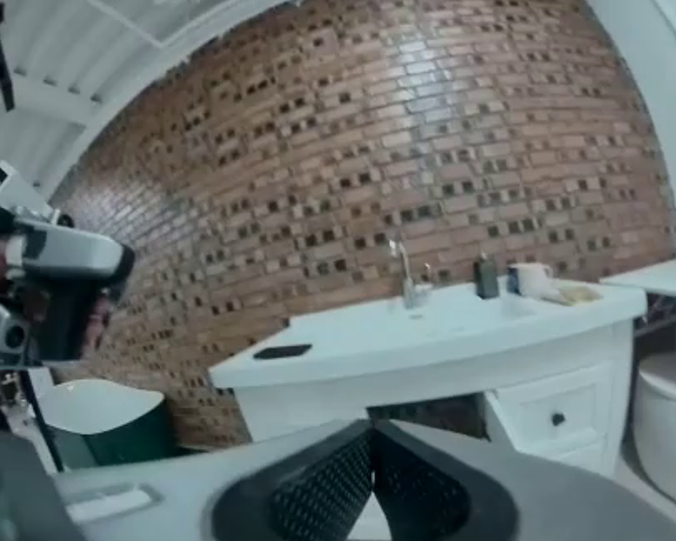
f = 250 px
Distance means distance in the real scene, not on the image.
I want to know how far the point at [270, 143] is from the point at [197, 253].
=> 62.2 centimetres
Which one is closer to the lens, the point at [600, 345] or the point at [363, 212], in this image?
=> The point at [600, 345]
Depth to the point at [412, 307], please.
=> 84.3 centimetres
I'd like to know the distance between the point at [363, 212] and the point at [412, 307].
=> 40.3 centimetres
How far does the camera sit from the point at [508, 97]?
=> 77.4 centimetres
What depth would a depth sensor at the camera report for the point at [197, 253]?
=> 119.1 centimetres
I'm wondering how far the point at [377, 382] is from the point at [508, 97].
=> 115.1 centimetres
